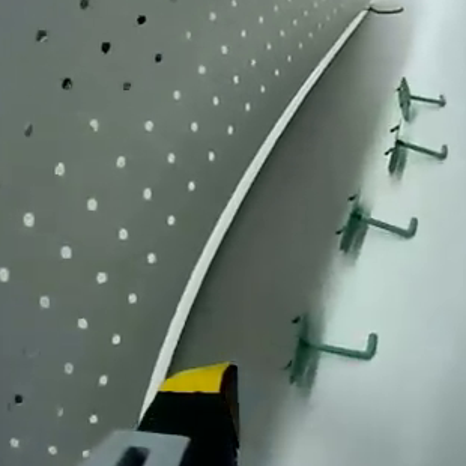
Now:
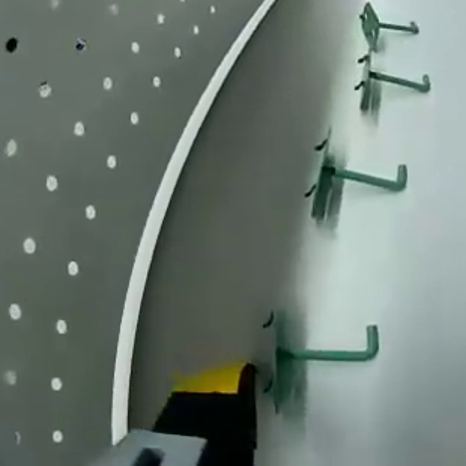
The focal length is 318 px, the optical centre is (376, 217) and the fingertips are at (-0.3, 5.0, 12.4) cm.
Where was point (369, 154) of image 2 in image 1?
[390, 206]
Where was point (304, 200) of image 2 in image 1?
[335, 236]
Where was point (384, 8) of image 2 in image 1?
[420, 79]
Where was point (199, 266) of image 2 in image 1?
[246, 273]
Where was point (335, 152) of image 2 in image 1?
[363, 203]
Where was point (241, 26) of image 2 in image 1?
[297, 88]
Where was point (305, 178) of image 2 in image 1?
[338, 219]
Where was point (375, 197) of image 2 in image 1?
[390, 240]
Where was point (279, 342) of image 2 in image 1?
[302, 335]
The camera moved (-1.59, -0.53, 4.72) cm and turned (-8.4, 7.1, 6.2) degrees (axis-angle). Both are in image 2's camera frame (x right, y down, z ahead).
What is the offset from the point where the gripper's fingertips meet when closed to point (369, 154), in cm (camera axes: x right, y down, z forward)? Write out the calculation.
Same point in image 1: (390, 206)
Lens distortion: small
Without the rotation = (390, 206) rotated by (8.4, -7.1, -6.2) degrees = (347, 159)
Shift in x = 347 - 369 = -22 px
Pixels from centre = 347 - 376 = -29 px
Depth = (focal length · move right - pixels from centre · move ahead) / shift = (318 · (-1.59) - (-29) · 4.72) / (-22) = (-505.62 - (-136.88)) / (-22) = -368.74 / (-22) = 16.8 cm
Right of the camera = (x - centre x) · depth / focal length = (369 - 376) · 16.8 / 318 = -0.4 cm
Down from the camera = (y - centre y) · depth / focal length = (154 - 217) · 16.8 / 318 = -3.3 cm
From the fingertips = (right, down, depth) - fingertips = (-0.4, -3.3, 16.8) - (-0.3, 5.0, 12.4) = (-0.1, -8.3, 4.4) cm
Would the fingertips close on that exact spot? no
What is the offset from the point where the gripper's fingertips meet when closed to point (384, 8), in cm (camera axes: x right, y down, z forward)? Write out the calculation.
Same point in image 1: (420, 79)
Lens distortion: too large to triangulate
Estimated depth ≈ 23.3 cm
Right of the camera ≈ 0.7 cm
Down from the camera ≈ -18.2 cm
From the fingertips = (right, down, depth) - fingertips = (0.7, -18.2, 23.3) - (-0.3, 5.0, 12.4) = (1.0, -23.2, 10.9) cm
Would the fingertips close on that exact spot? no
